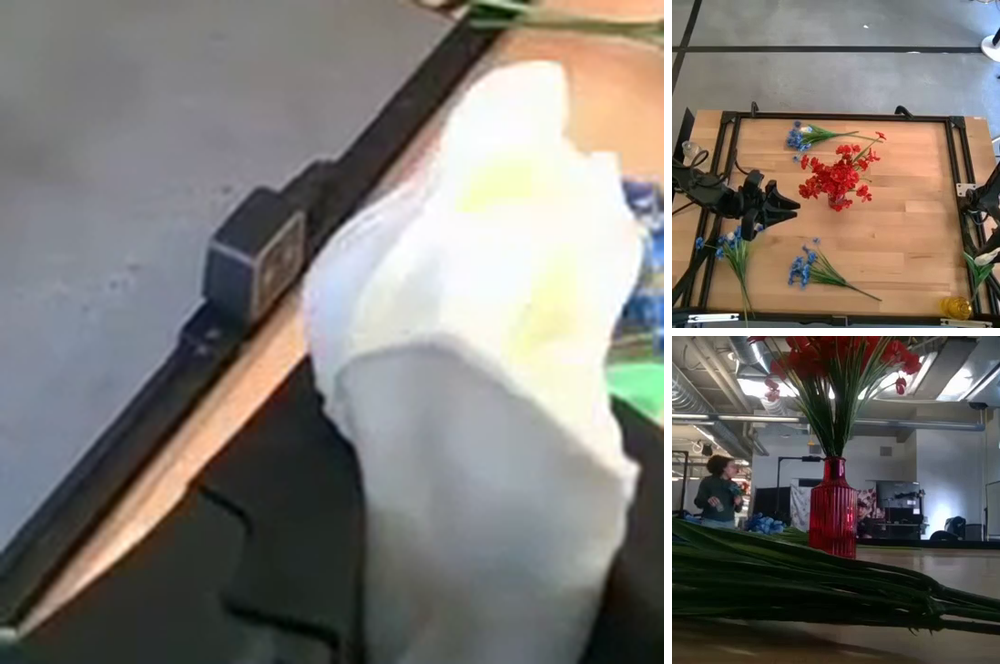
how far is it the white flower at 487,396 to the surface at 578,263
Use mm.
15

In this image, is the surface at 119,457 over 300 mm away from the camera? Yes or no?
yes

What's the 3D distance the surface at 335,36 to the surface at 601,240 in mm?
2024

